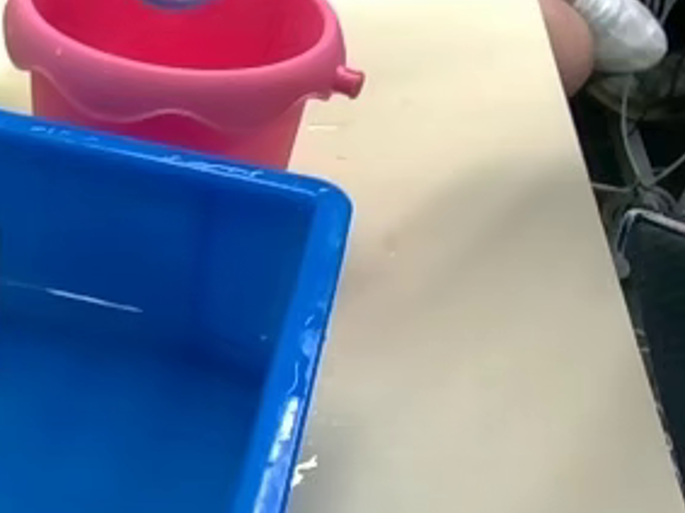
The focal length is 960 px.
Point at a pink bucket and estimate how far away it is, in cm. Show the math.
Location: (214, 78)
Endpoints: (8, 9), (360, 85)
Apparent size = √((360 - 8)² + (85 - 9)²) = 360 px
True size ≈ 11.4 cm
Distance from the camera = focal length · true size / apparent size = 960 · 11.4 / 360 = 30.4 cm
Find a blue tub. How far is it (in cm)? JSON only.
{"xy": [165, 291], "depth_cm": 28.4}
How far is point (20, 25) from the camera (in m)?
0.29
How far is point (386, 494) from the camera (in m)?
0.29
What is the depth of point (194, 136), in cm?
28.5
